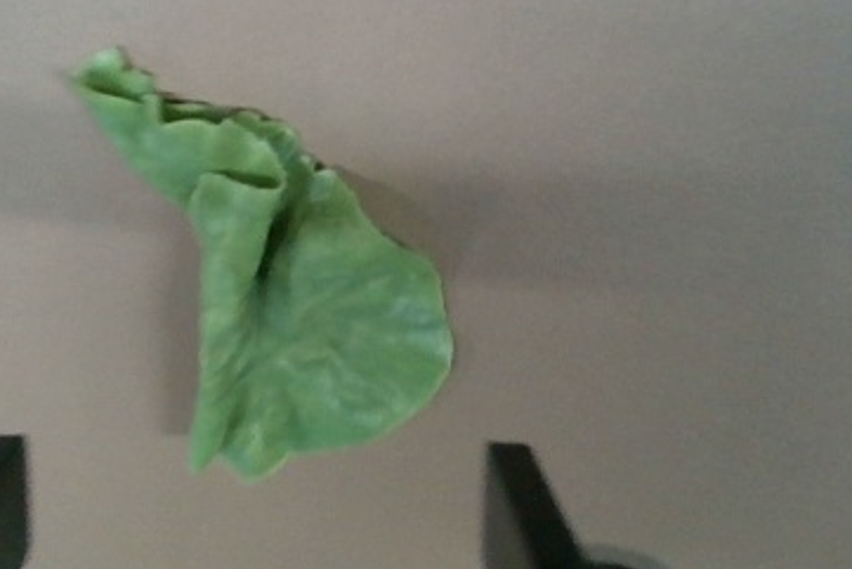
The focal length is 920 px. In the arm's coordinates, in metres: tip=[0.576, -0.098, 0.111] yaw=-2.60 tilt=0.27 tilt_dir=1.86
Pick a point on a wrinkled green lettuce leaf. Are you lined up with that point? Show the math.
Wrinkled green lettuce leaf: at (324, 322)
Going straight down, the gripper lands at: (303, 241)
Error right in the picture ≈ 0.005 m
Error up in the picture ≈ -0.029 m
Picture right, in the arm's axes = (cos(yaw), sin(yaw)) = (cos(-2.60), sin(-2.60)) = (-0.857, -0.516)
Picture up, in the arm's axes = (-sin(yaw), cos(yaw)) = (0.516, -0.857)
Move = error right · picture right + error up · picture up = 0.005 · (-0.857, -0.516) + (-0.029) · (0.516, -0.857) = (-0.019, 0.022) m
New position = tip + move = (0.576, -0.098) + (-0.019, 0.022) = (0.557, -0.076) m
Distance to move = √((-0.019)² + 0.022²) = 0.029 m
Lined up (within 0.02 m)? 0.029 ≥ 0.02, so no
